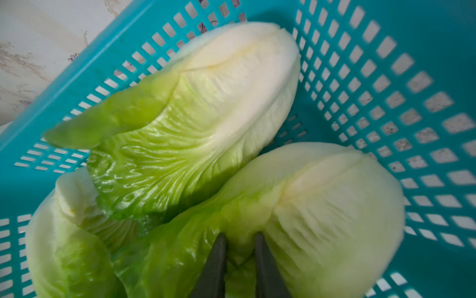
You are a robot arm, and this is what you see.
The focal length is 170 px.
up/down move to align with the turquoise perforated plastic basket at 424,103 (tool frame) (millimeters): 71 up
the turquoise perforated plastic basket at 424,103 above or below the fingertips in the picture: above
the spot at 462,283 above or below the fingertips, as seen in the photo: below
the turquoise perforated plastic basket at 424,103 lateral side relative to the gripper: right
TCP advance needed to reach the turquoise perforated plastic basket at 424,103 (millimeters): 13
